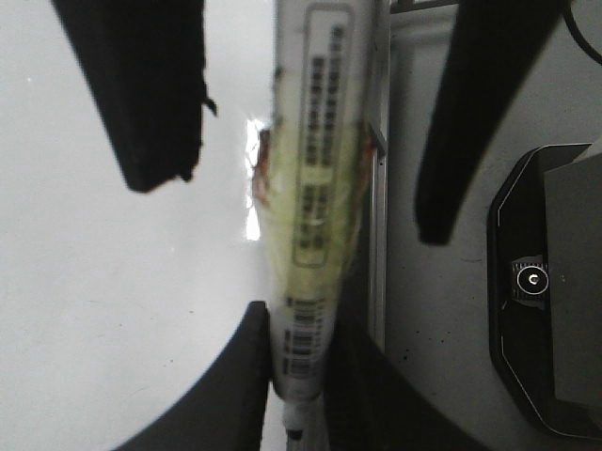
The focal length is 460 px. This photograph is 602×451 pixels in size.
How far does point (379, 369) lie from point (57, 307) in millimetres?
153

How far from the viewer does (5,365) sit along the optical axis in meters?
0.179

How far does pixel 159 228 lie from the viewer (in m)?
0.206

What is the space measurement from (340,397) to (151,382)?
134 mm

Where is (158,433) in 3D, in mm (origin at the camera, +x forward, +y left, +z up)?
(63, 19, -30)

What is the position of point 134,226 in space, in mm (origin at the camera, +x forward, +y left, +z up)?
(202, 72, -9)

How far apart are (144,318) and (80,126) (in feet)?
0.285

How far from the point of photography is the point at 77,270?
0.631 feet

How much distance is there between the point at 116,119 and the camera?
7.0 cm

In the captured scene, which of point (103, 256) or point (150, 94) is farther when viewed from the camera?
point (103, 256)

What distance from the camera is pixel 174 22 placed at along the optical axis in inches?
2.67

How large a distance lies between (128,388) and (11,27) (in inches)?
6.34

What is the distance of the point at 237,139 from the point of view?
22.6cm

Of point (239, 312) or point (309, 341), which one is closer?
point (309, 341)

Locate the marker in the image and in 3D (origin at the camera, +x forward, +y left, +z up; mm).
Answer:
(320, 169), at (75, -3, 6)

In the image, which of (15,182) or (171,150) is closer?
(171,150)

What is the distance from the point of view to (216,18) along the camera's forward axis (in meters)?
0.237

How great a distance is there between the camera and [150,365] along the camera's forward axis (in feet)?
0.645
